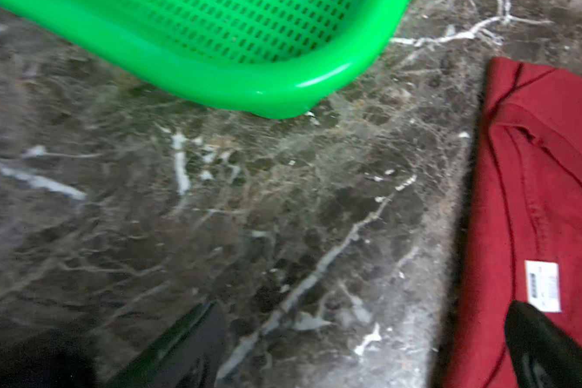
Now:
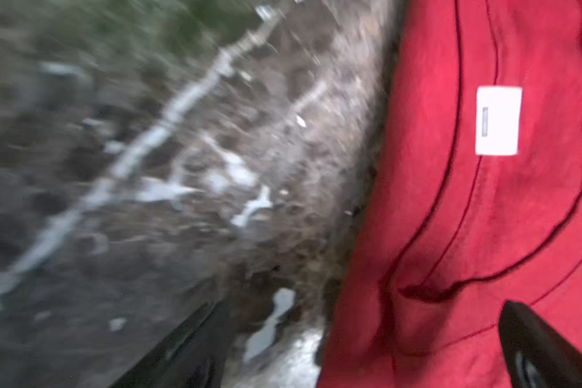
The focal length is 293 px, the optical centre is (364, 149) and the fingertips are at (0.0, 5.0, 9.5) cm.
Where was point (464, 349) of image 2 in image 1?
out of view
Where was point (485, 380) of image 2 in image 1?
out of view
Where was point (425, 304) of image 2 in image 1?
out of view
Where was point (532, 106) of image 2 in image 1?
[566, 275]
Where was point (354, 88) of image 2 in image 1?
[436, 251]
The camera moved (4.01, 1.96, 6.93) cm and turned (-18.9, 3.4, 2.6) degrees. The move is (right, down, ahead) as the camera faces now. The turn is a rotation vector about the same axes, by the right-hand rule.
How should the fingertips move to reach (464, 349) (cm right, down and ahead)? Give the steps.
In image 1: out of view, so can't triangulate
Depth ≈ 10.9 cm
Right of the camera ≈ 3.7 cm
Down from the camera ≈ 7.0 cm
From the fingertips = (right, down, depth) - fingertips = (3.7, 7.0, 10.9) - (0.0, 5.0, 9.5) = (3.7, 2.0, 1.4) cm
Would closing now pinch that exact spot? no
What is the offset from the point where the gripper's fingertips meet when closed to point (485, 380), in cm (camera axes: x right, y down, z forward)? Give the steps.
In image 1: out of view, so can't triangulate
Depth ≈ 11.5 cm
Right of the camera ≈ 4.8 cm
Down from the camera ≈ 8.5 cm
From the fingertips = (right, down, depth) - fingertips = (4.8, 8.5, 11.5) - (0.0, 5.0, 9.5) = (4.8, 3.5, 2.0) cm
Would closing now pinch that exact spot? no
